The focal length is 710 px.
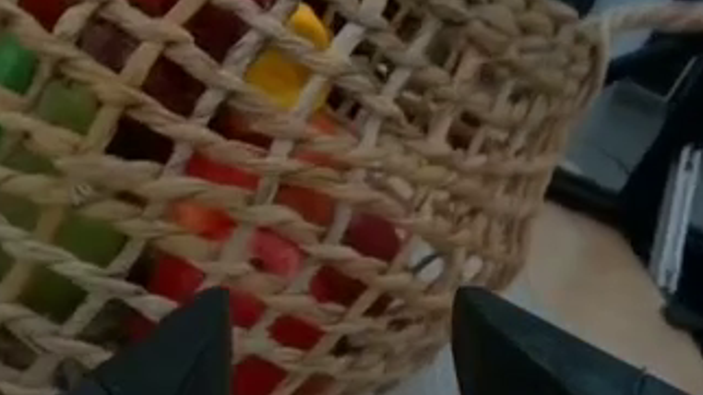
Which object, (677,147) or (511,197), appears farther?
(677,147)

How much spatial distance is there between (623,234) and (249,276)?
66.1cm

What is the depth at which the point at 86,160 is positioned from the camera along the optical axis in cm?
18.7

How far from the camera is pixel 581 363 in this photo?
8.0 centimetres

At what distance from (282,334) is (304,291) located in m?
0.018

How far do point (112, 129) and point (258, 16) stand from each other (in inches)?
2.03

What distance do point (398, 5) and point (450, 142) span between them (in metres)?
0.050

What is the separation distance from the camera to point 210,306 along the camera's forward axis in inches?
3.72

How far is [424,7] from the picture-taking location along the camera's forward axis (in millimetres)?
220

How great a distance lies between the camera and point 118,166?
0.189 meters

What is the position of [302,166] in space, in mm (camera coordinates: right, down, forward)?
(-15, -9, 203)

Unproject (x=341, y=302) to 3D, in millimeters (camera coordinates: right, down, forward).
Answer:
(-4, 34, 231)

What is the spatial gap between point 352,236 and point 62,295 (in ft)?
0.293

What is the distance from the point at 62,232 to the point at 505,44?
0.153 metres

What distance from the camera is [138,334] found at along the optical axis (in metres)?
0.209

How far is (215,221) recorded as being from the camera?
0.670ft

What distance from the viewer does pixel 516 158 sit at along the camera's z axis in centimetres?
26.4

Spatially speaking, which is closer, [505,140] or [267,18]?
[267,18]

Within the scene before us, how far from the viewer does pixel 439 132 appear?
0.231 m

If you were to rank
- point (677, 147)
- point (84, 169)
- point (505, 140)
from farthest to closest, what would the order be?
1. point (677, 147)
2. point (505, 140)
3. point (84, 169)

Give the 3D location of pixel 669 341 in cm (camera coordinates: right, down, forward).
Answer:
(25.2, 11.5, 58.8)

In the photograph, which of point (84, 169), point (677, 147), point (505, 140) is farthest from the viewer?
point (677, 147)
